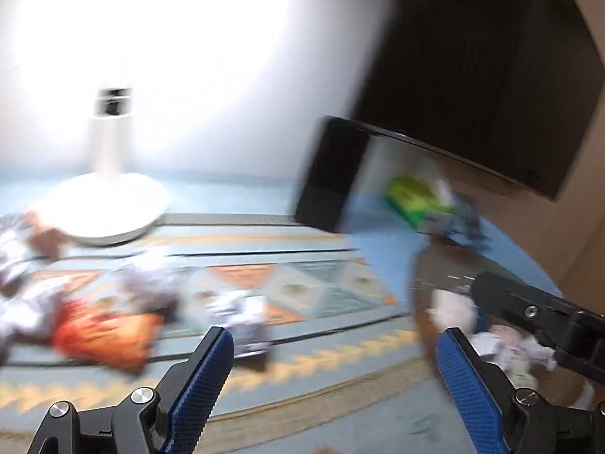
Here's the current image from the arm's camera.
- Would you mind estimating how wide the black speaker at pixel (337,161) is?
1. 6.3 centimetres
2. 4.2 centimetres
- 1.
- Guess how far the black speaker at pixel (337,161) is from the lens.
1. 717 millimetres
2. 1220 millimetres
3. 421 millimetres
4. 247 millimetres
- 3.
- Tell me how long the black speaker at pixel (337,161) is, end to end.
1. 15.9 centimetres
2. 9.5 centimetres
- 1.
